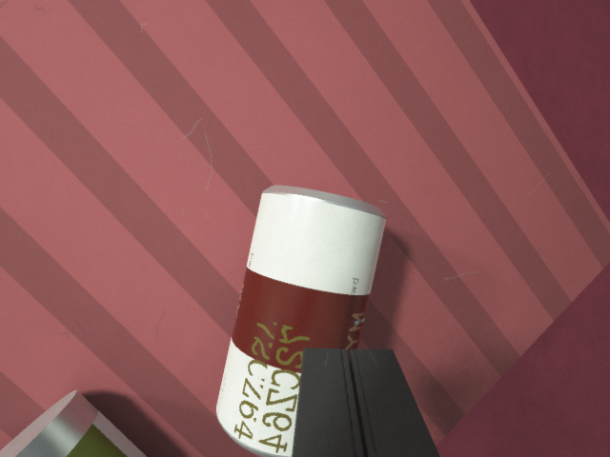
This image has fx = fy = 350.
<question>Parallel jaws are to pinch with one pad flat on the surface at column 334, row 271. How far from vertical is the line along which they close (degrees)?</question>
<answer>approx. 4°</answer>
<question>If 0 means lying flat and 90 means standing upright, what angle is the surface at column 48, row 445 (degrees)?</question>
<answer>approx. 53°</answer>
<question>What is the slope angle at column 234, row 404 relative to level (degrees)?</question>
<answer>approx. 54°</answer>
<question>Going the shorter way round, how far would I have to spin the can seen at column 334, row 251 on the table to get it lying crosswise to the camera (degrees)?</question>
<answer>approx. 78°</answer>
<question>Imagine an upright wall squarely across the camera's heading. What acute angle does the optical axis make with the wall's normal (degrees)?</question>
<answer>approx. 77°</answer>
